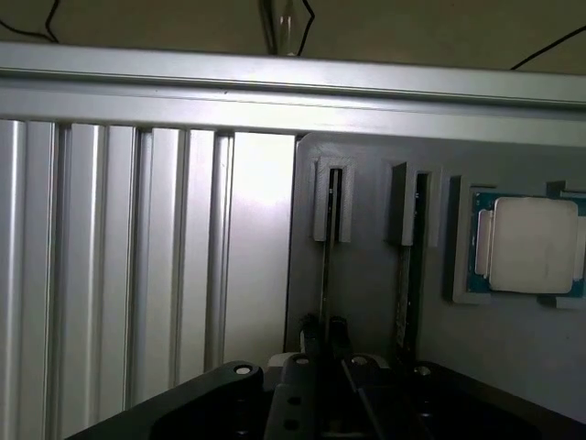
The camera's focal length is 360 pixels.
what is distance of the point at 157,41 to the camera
~100.0 cm
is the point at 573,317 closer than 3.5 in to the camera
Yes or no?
no
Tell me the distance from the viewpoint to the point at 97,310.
~17.6 cm
